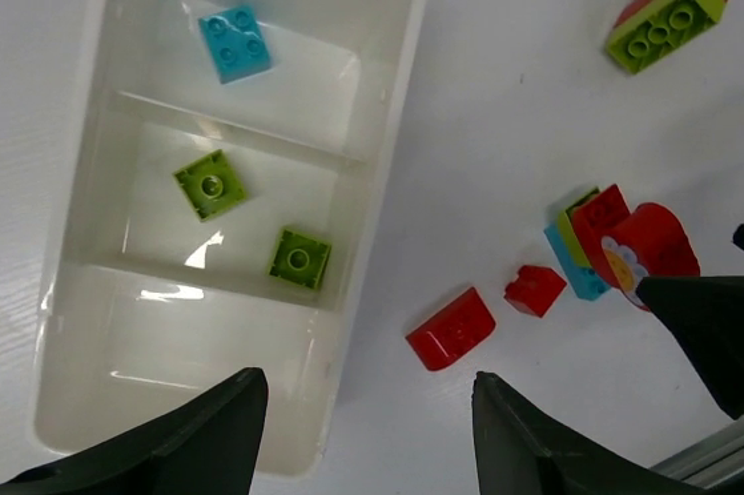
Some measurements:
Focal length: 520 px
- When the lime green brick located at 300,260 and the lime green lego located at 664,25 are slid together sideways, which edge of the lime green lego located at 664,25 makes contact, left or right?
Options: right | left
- left
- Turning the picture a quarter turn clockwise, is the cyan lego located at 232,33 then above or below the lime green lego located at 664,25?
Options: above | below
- above
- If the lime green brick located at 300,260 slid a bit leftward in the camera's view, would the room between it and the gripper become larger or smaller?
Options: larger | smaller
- larger
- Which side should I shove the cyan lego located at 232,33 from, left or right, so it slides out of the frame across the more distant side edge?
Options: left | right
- left
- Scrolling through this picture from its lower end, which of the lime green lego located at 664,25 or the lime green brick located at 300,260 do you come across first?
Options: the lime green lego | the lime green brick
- the lime green brick
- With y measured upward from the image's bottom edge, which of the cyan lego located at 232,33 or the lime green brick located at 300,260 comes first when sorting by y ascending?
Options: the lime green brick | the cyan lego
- the lime green brick
